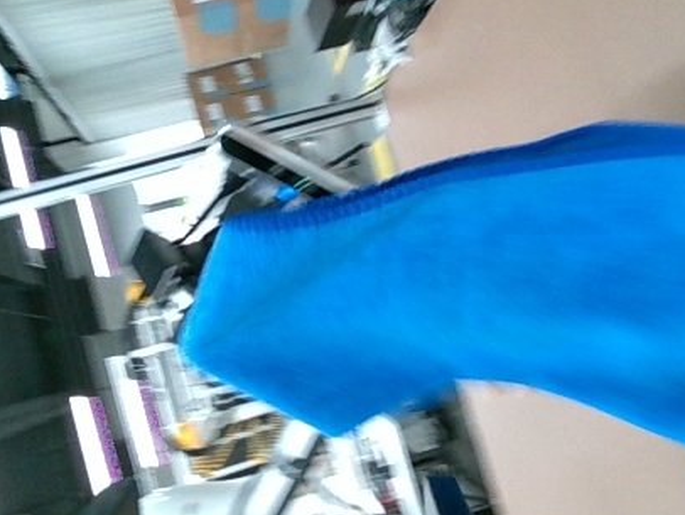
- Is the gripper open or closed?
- I can't tell, because the gripper's fingers aren't clearly visible in the photo.
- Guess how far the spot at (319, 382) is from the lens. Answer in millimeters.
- 246 mm
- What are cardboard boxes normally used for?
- They are normally used for storing or shipping things.
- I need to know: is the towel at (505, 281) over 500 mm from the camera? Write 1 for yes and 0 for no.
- 0
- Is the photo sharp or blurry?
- The photo is blurry, with visible motion blur.
